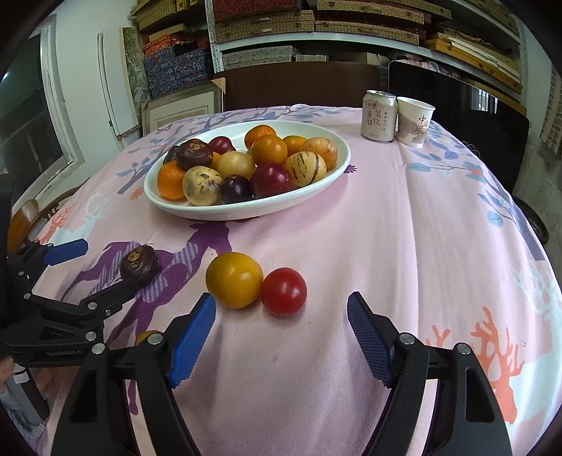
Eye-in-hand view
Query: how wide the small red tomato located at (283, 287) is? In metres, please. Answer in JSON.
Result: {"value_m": 0.029}
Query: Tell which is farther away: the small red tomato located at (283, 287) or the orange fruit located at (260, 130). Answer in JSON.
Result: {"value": "orange fruit"}
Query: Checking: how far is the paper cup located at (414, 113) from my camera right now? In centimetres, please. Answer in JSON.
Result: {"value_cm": 26.5}
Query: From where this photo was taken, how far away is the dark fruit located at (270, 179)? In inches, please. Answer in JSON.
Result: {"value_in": 7.1}
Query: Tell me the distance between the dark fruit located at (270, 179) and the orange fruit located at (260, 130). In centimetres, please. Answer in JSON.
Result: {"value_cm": 13.3}
